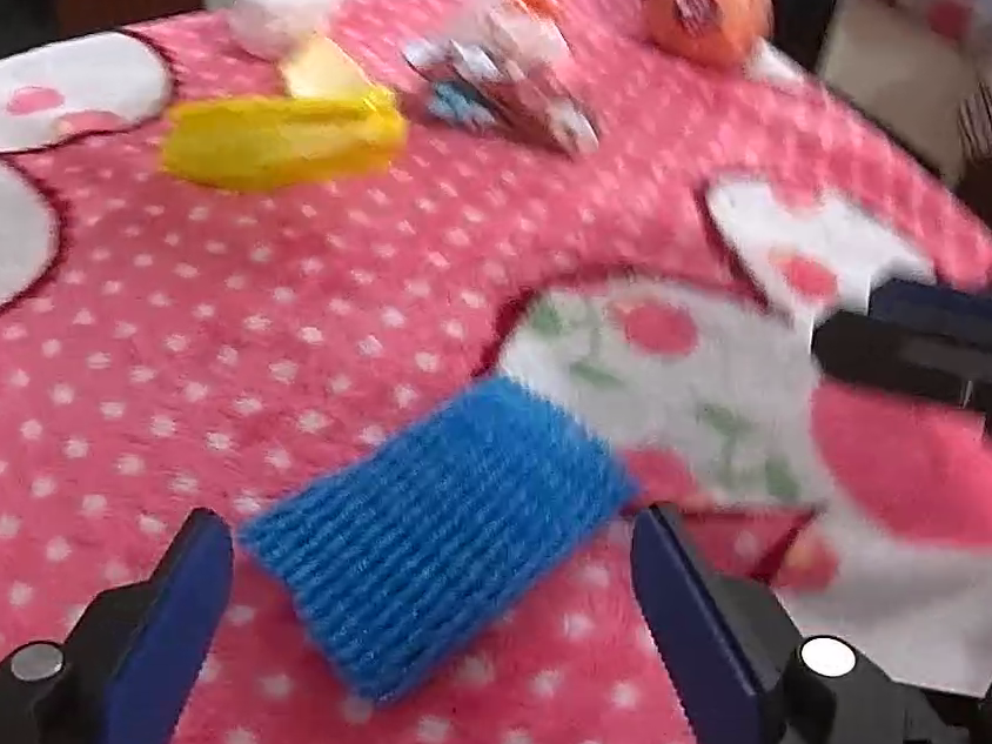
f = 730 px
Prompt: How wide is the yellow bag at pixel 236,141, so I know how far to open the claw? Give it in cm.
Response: 3 centimeters or so.

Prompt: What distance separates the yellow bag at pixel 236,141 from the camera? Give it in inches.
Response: Maybe 11 inches.

